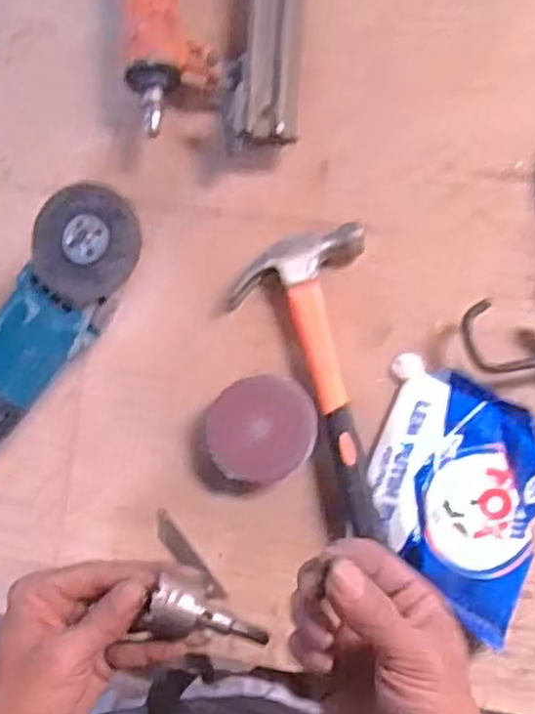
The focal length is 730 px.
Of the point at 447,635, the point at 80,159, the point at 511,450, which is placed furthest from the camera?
the point at 80,159

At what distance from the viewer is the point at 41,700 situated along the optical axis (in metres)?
0.361

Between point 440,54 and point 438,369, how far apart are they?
8.91 inches

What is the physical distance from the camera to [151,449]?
57.4 cm

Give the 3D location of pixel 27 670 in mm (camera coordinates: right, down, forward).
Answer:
(-130, 169, 362)

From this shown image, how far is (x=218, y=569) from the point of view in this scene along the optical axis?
55.6cm

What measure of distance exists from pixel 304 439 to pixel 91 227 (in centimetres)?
20.9

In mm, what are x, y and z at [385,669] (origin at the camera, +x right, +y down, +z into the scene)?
(58, 153, 345)

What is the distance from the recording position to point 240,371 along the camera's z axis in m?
0.585

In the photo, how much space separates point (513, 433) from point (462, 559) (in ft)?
0.321

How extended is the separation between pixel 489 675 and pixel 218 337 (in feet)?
1.089

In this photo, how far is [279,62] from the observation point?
0.596 metres

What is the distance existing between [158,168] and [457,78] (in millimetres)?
226

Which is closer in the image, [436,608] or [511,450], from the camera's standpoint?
[436,608]

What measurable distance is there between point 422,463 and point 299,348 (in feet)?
0.418

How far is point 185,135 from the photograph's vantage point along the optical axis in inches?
24.01

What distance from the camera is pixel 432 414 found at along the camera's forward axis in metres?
0.565

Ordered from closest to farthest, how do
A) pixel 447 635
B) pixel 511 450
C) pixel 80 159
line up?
pixel 447 635 → pixel 511 450 → pixel 80 159

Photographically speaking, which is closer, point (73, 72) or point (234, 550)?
point (234, 550)

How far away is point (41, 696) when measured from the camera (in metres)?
0.361

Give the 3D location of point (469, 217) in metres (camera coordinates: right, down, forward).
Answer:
(0.145, -0.095, 0.610)

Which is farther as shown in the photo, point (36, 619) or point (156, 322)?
point (156, 322)

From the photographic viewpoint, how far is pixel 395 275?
60.3cm
